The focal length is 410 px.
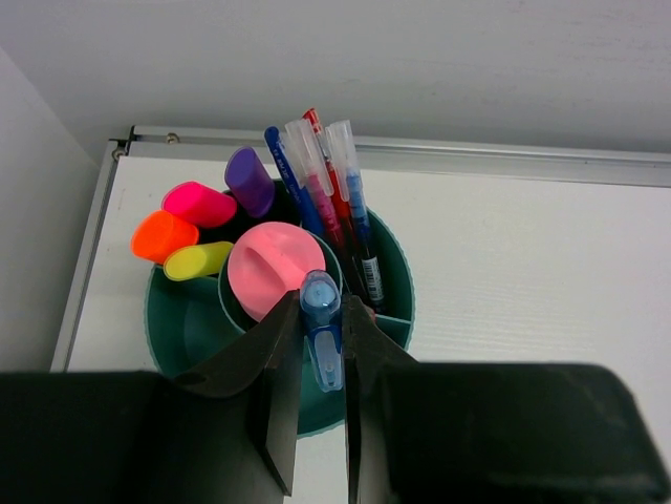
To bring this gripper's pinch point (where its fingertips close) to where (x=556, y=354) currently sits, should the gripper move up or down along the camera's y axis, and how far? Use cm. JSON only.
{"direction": "down", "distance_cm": 6.2}

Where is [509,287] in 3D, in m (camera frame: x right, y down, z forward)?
(0.142, 0.029, 0.342)

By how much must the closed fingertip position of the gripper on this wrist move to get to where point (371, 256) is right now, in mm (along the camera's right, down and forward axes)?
(26, -16, 101)

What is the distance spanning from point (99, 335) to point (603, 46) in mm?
459

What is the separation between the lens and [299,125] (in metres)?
0.22

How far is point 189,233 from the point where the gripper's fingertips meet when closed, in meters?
0.10

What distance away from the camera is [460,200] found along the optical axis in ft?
1.21

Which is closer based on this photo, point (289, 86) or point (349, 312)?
point (349, 312)

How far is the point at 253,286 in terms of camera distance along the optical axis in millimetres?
172

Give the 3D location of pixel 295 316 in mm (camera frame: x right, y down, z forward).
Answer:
(-13, 18, 119)

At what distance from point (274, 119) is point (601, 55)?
11.67 inches

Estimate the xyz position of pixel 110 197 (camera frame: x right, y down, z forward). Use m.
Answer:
(-0.194, -0.046, 0.347)

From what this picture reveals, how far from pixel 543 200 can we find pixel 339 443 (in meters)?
0.28

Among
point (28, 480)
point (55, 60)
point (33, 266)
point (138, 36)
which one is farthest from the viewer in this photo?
point (33, 266)

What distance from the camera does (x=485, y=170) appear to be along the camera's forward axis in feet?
1.31

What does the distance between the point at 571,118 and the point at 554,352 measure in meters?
0.24

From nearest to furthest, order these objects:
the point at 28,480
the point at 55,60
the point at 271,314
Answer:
the point at 28,480 < the point at 271,314 < the point at 55,60

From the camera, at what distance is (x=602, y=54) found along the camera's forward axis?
340 mm

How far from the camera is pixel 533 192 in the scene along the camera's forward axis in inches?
14.93

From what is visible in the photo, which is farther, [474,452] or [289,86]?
[289,86]

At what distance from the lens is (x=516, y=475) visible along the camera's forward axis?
2.9cm

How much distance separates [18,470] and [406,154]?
40.2 cm

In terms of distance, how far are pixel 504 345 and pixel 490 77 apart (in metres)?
0.23

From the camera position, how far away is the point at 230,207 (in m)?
0.23

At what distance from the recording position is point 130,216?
1.116ft

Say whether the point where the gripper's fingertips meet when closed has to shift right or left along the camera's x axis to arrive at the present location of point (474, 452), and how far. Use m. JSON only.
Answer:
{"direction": "right", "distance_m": 0.017}

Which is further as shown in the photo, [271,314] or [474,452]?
[271,314]
